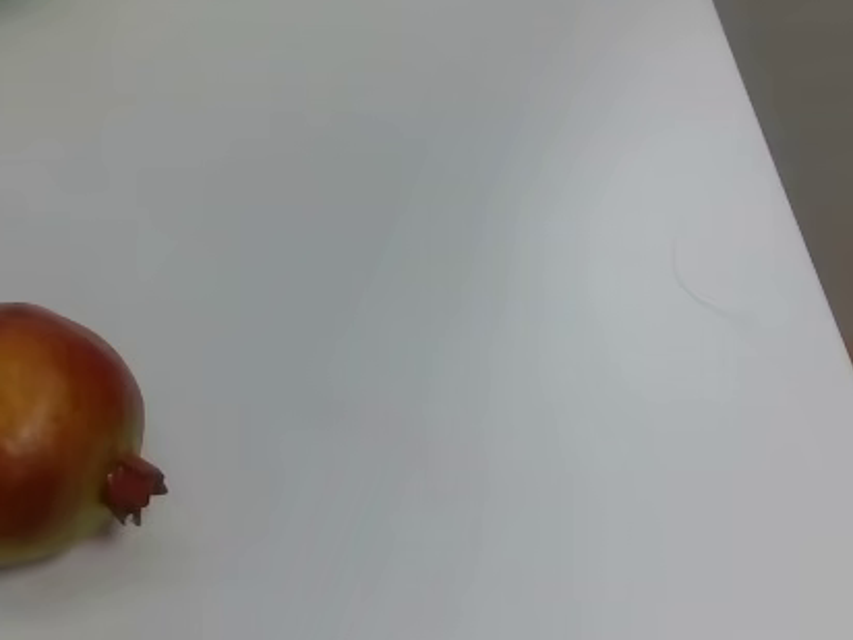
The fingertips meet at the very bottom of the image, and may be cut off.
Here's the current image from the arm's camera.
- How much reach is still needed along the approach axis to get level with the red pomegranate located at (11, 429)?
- 20.2 cm
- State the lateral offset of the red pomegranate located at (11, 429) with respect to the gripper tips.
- left by 10.8 cm
